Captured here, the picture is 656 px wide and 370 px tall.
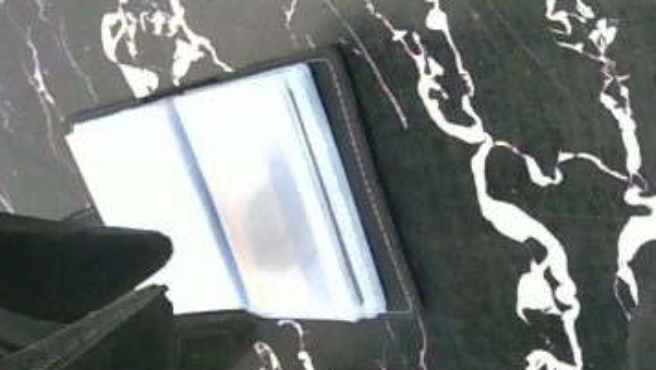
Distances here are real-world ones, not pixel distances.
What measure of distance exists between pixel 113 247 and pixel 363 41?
0.112 m

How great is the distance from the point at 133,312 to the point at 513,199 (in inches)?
6.23

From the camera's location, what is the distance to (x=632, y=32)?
218mm

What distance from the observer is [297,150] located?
0.285m

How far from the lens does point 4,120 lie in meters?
0.402

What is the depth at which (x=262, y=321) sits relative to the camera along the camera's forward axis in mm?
352

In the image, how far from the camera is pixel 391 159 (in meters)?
0.281

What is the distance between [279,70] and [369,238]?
0.068 m

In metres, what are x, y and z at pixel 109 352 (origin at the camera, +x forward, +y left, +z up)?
(0.118, 0.031, -0.024)

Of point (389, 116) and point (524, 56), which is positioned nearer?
point (524, 56)

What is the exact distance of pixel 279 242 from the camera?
1.017 feet

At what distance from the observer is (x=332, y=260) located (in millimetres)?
296

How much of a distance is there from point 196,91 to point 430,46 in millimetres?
101

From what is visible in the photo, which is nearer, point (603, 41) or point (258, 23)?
point (603, 41)

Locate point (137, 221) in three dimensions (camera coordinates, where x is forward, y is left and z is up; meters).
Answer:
(0.359, 0.082, -0.016)

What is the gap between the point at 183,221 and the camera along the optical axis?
34.1cm

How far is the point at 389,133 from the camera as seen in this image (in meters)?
0.277

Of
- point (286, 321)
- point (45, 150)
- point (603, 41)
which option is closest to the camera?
point (603, 41)

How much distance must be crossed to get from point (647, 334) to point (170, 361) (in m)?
0.084

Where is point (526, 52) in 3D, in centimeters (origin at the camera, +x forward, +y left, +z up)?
(23.8, -6.0, 4.0)

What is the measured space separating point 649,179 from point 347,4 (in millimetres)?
113

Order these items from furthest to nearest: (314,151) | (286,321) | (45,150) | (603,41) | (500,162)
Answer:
(45,150)
(286,321)
(314,151)
(500,162)
(603,41)

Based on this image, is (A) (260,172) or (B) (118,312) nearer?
(B) (118,312)
